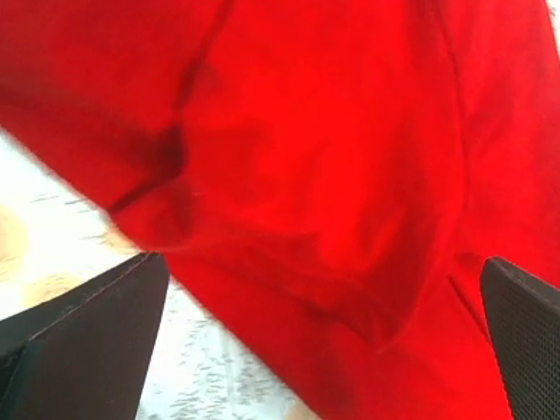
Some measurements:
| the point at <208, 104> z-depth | 0.22 meters. |
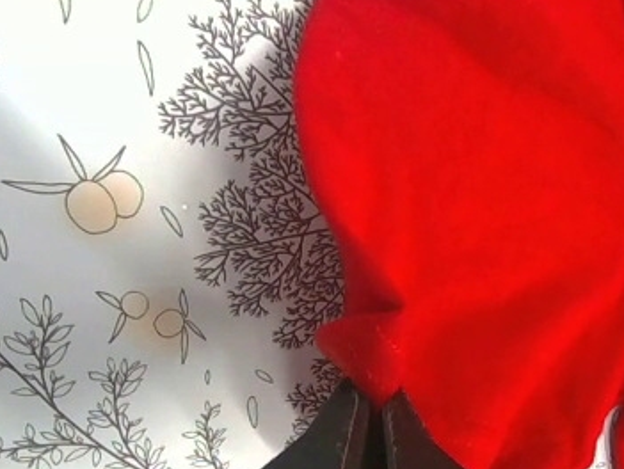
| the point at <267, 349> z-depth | 0.17 meters. |
